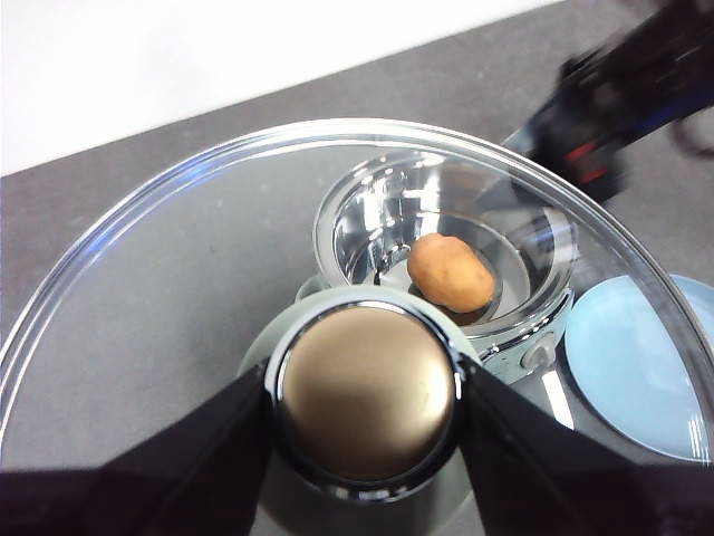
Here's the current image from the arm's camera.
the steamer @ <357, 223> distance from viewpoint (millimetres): 503
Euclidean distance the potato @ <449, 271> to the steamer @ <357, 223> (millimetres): 102
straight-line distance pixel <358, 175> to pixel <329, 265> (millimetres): 99
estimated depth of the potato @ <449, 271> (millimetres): 477
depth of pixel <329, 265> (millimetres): 452
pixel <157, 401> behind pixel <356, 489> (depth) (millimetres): 434
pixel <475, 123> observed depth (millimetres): 765
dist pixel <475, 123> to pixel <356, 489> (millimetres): 736
